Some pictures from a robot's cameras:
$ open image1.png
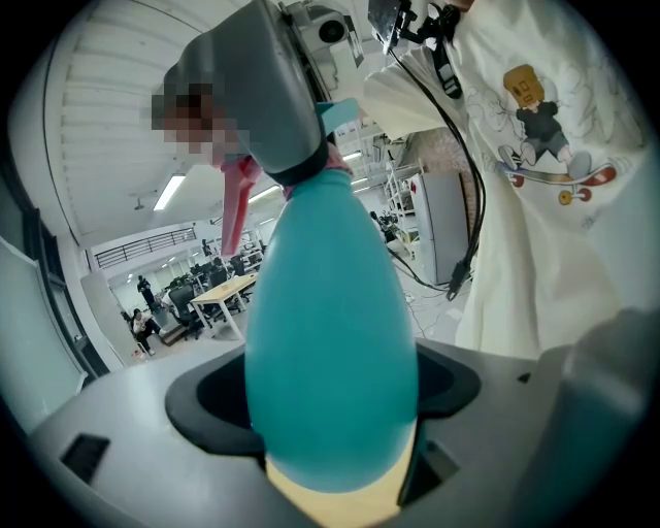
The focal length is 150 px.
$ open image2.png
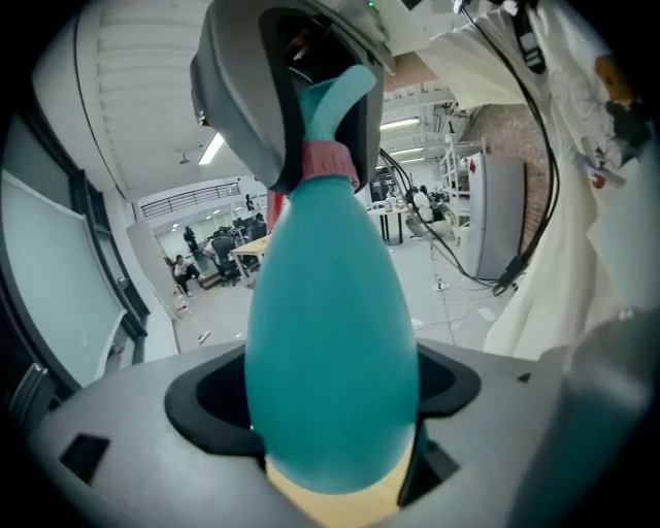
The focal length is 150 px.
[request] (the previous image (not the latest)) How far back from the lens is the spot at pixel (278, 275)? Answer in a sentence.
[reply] The spot at pixel (278, 275) is at a depth of 0.07 m.
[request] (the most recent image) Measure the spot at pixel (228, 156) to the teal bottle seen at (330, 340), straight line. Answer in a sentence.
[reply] distance from the spot at pixel (228, 156) to the teal bottle seen at (330, 340) is roughly 4.55 m
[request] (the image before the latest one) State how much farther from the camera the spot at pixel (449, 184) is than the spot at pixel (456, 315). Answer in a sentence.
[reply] Measured from the camera, the spot at pixel (449, 184) sits behind the spot at pixel (456, 315) by 0.24 m.
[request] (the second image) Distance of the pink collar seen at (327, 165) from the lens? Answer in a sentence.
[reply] The camera is separated from the pink collar seen at (327, 165) by 0.07 m.
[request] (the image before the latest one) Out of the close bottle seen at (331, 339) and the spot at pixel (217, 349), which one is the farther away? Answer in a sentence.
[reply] Between the spot at pixel (217, 349) and the close bottle seen at (331, 339), the one that lies farther from the camera is the spot at pixel (217, 349).
